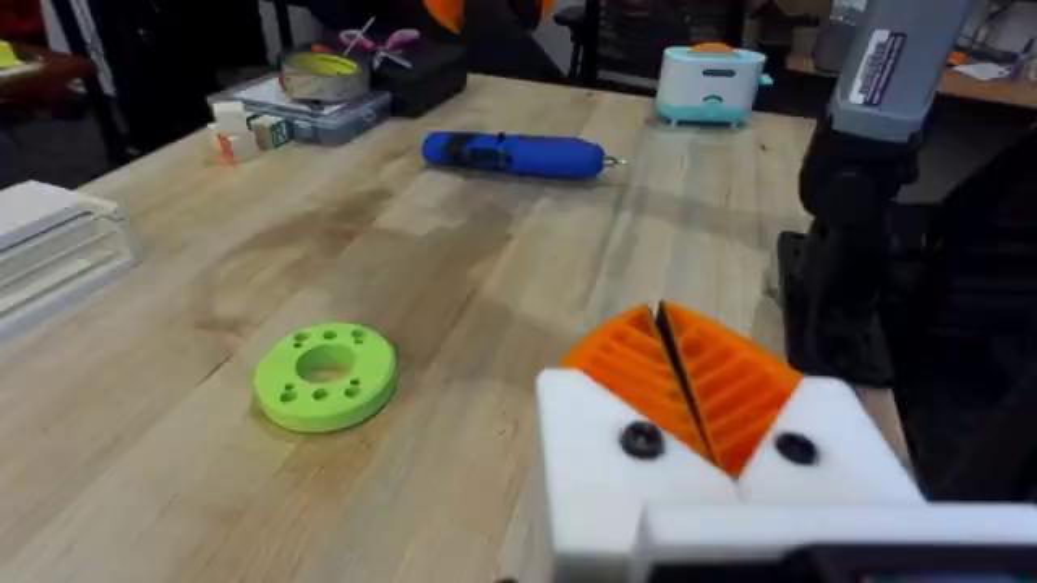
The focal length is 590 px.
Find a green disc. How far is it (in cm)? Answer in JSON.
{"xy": [326, 373], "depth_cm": 39.9}
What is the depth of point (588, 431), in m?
0.117
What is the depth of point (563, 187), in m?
0.655
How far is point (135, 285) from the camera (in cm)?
47.8
